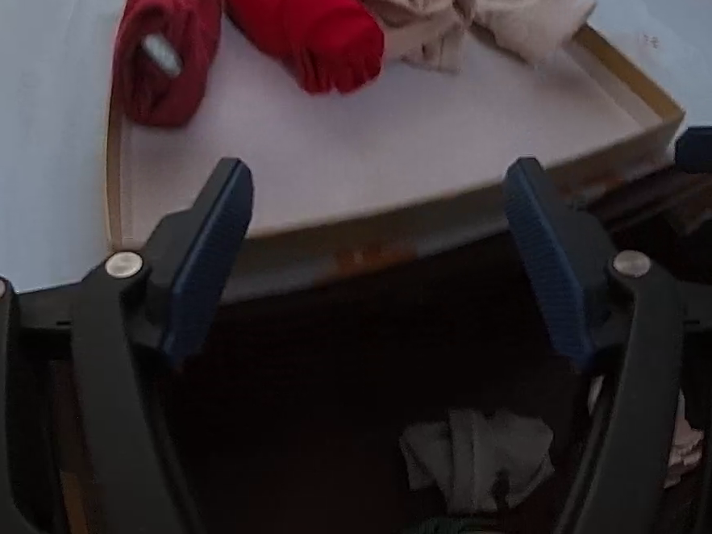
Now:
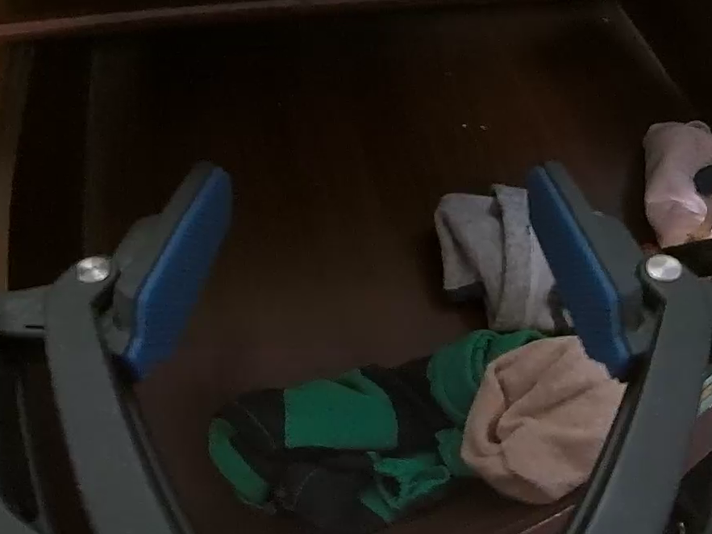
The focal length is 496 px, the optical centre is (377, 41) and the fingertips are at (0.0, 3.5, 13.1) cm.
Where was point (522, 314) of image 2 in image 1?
[469, 501]
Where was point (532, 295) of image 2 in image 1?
[477, 486]
